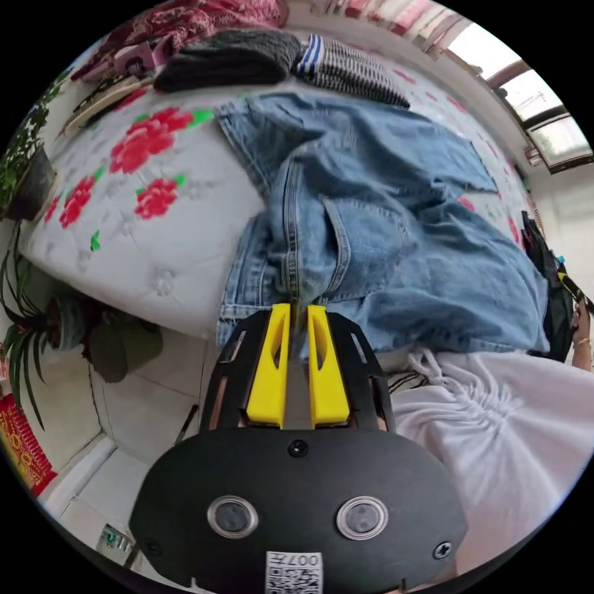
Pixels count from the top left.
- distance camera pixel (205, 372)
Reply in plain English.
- The depth is 40.4 in.
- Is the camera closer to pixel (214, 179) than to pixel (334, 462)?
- No
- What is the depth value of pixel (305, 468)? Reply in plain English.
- Roughly 1.5 in.
